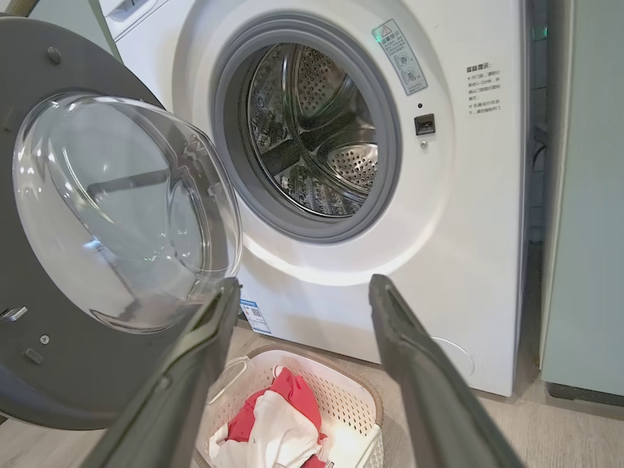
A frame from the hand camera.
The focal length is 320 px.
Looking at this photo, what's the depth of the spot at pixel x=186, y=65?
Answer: 0.510 m
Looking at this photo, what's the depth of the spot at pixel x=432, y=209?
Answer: 0.429 m
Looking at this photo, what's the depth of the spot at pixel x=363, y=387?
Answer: 0.485 m
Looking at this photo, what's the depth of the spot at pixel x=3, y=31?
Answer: 0.256 m
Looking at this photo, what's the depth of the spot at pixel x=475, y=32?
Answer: 0.298 m
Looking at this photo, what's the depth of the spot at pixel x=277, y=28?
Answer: 0.404 m
